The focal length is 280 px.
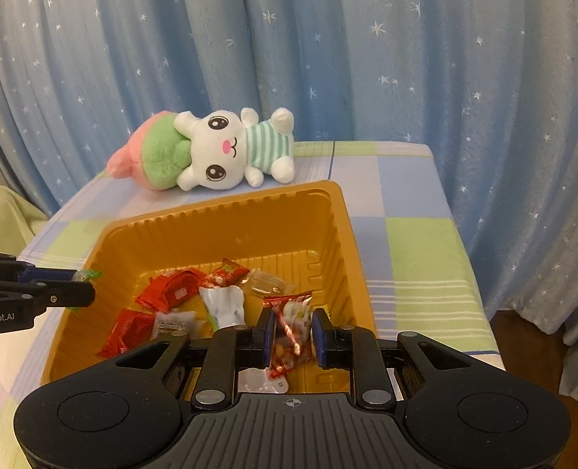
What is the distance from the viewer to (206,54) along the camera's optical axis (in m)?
0.45

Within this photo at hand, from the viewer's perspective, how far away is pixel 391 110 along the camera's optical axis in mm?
488

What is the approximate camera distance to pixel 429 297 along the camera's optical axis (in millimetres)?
234

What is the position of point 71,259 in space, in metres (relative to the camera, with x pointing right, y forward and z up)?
(-0.369, 0.378, -0.037)

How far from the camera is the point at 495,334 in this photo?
0.86 m

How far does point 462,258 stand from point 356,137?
1.241 ft

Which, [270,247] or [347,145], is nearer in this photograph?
[270,247]

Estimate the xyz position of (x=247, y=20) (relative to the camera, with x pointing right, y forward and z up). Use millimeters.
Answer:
(-82, 441, 423)

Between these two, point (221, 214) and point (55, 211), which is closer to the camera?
point (221, 214)

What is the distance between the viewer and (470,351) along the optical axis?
0.19 meters

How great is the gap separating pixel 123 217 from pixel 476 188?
0.79m

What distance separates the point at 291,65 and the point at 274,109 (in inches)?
4.00

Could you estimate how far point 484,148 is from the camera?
0.53m

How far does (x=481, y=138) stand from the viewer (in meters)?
0.52

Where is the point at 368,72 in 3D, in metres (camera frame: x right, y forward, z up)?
(0.149, 0.463, 0.310)

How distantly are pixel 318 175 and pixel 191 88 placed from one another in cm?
45.2

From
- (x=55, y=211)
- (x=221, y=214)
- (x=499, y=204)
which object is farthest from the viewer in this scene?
(x=55, y=211)

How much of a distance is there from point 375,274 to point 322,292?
56 millimetres

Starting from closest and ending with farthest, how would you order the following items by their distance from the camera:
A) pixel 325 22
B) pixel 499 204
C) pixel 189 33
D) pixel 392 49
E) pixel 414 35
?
1. pixel 414 35
2. pixel 392 49
3. pixel 325 22
4. pixel 189 33
5. pixel 499 204

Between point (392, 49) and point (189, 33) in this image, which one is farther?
point (189, 33)

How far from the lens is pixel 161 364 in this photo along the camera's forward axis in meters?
0.07

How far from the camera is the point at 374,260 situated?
279 millimetres

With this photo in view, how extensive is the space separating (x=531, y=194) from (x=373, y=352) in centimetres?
67.1
